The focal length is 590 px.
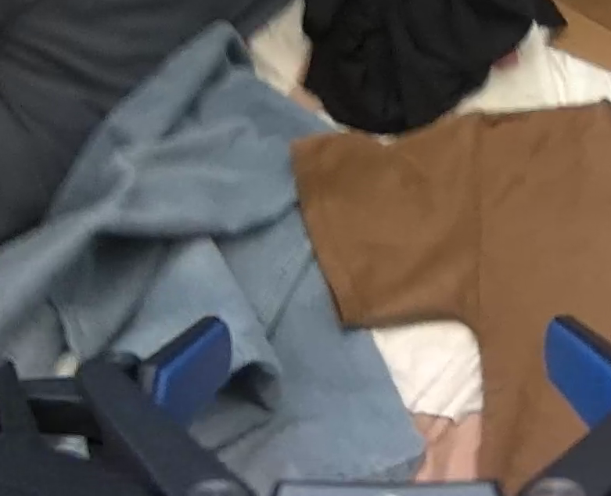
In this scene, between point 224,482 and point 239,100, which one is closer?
point 224,482

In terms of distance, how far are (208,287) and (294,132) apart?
19.2 cm

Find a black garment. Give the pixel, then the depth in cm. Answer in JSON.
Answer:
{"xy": [401, 28], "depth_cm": 55.6}

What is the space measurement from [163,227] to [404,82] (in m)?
0.29

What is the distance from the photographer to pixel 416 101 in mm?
552

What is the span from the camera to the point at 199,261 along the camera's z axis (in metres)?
0.41

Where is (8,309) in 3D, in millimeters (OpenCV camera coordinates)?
(-180, 40, 317)

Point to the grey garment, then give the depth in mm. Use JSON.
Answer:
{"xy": [206, 200], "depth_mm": 455}

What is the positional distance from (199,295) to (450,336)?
0.20m

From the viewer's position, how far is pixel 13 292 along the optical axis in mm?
323

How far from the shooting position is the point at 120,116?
1.565 feet

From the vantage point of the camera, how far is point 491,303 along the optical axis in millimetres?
462

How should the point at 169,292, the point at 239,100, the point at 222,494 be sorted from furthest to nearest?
the point at 239,100 → the point at 169,292 → the point at 222,494

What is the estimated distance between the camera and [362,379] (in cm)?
43.0

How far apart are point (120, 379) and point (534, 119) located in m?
0.57

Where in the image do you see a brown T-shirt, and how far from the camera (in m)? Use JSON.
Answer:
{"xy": [558, 231], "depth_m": 0.506}

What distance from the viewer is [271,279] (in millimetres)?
462

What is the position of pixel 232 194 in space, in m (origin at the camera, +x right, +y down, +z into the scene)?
(-0.061, -0.044, 0.484)

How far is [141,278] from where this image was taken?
39.5cm

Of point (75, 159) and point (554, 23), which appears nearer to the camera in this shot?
point (75, 159)
